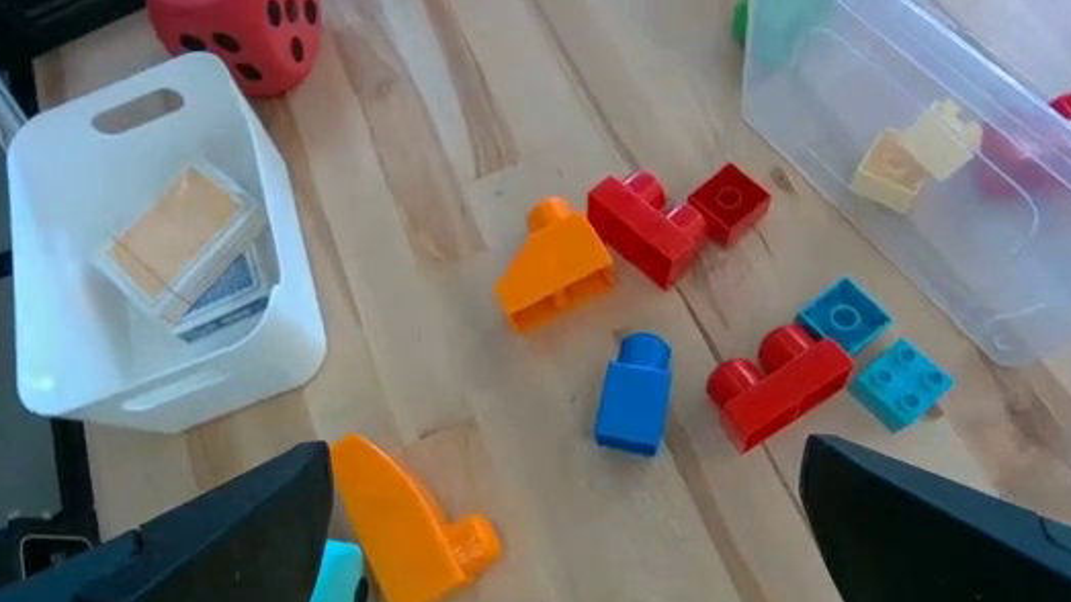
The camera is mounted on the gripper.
Question: If the arm adds an item to the right end of the row formed by the curved orange block at (406, 525) and the blue peg block at (631, 394), which one does it go next to, the curved orange block at (406, 525) or the blue peg block at (631, 394)?
Answer: the blue peg block

Question: If you're looking at the curved orange block at (406, 525) in the image and want to look at the red stud block at (644, 220) next, which way do you shift your gaze, left or right?
Answer: right

